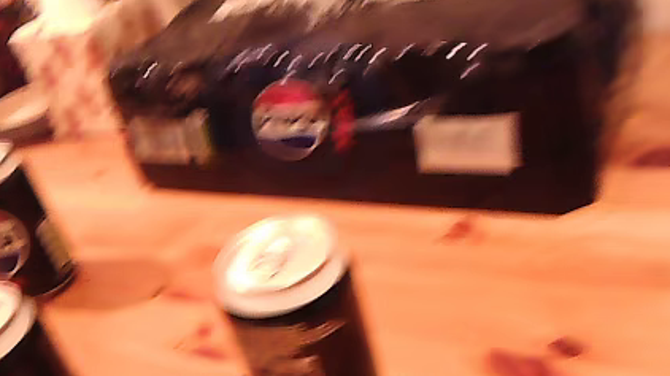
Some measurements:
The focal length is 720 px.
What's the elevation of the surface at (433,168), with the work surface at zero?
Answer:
It's 3.7 cm up.
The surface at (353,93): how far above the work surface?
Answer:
Its height is 9.1 cm.
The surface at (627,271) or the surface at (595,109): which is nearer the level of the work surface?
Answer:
It's the surface at (627,271).
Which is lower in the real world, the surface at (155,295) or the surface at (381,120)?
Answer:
It's the surface at (155,295).
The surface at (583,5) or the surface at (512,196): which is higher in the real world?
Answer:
The surface at (583,5) is higher.
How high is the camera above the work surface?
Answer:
It's 28.7 cm up.
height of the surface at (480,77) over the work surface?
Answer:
Its height is 9.8 cm.
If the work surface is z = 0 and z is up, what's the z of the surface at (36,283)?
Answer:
It's 1.8 cm up.
